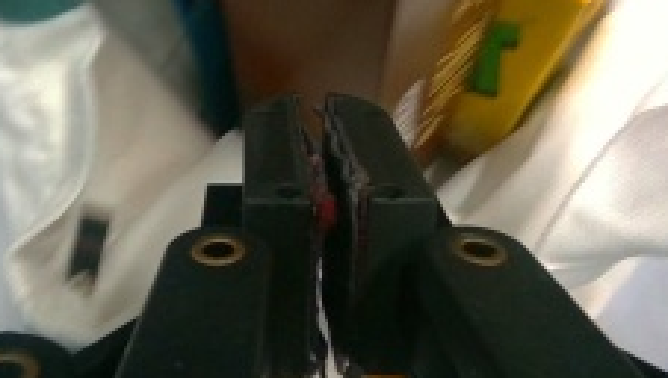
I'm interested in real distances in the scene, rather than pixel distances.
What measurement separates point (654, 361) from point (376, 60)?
0.161 meters

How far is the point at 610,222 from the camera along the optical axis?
0.476 feet

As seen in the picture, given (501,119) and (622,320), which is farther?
(622,320)

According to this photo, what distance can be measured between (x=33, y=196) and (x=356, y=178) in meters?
0.090

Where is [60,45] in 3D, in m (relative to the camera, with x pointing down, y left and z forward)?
(-0.030, 0.058, 0.129)

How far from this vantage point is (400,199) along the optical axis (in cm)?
8.1

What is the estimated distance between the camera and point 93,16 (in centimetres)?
12.9

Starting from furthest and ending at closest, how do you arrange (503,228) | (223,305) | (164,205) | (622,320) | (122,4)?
(622,320) > (503,228) > (164,205) > (122,4) > (223,305)

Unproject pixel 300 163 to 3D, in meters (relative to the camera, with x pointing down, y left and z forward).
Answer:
(-0.004, 0.005, 0.090)

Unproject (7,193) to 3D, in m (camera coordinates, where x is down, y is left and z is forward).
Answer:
(0.001, 0.077, 0.143)

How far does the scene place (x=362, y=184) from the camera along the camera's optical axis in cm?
8.4

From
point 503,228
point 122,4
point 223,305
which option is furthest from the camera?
point 503,228

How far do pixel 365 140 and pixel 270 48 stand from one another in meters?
0.073

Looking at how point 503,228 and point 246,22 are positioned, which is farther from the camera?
point 503,228

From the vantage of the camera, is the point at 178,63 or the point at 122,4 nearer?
the point at 122,4

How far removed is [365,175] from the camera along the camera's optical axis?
0.282 feet

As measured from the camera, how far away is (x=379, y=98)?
0.475 feet

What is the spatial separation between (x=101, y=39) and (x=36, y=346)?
8.5cm

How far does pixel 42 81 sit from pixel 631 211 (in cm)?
12.9

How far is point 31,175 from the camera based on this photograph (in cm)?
13.9

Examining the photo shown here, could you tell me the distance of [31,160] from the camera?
5.40 inches

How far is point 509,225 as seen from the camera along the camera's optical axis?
18.8 cm
